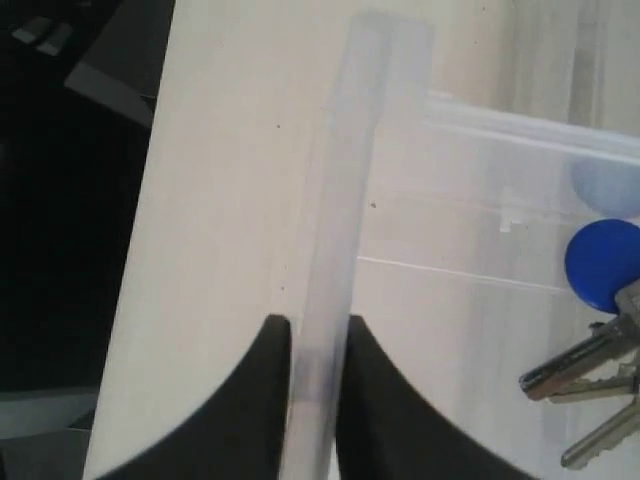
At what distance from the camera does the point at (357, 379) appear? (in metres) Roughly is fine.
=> Close to 0.09 metres.
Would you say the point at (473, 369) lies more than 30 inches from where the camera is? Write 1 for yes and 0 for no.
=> 0
